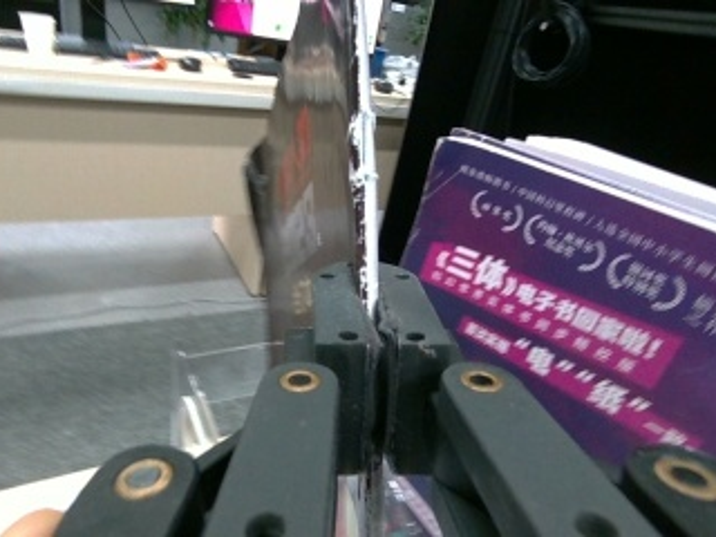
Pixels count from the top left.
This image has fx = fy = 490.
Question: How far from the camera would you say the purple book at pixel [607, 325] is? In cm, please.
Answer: Approx. 20.8 cm.

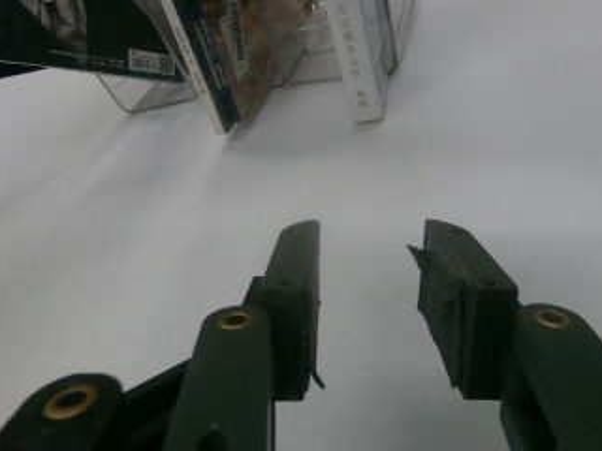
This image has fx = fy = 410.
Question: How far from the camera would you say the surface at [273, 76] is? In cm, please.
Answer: Approx. 29.9 cm.

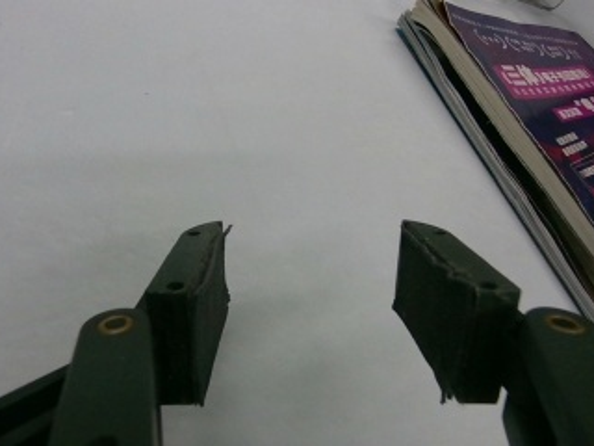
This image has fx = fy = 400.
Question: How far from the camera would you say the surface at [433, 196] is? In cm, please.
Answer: Approx. 19.2 cm.

